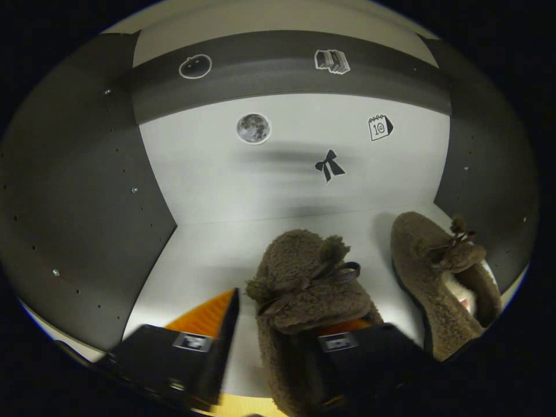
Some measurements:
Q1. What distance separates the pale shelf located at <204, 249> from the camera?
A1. ~24.4cm

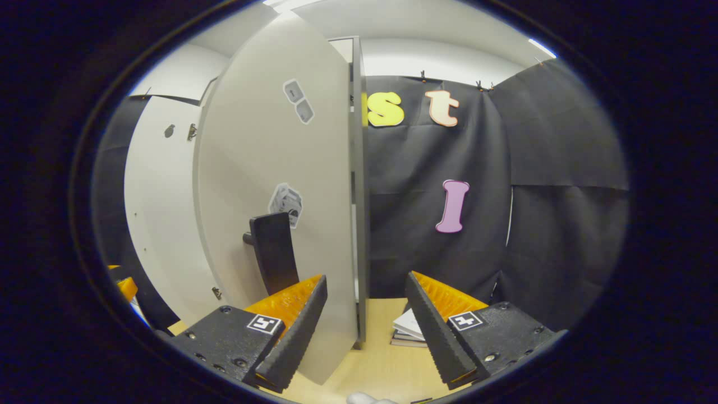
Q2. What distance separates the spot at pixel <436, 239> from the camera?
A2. ~82.3cm

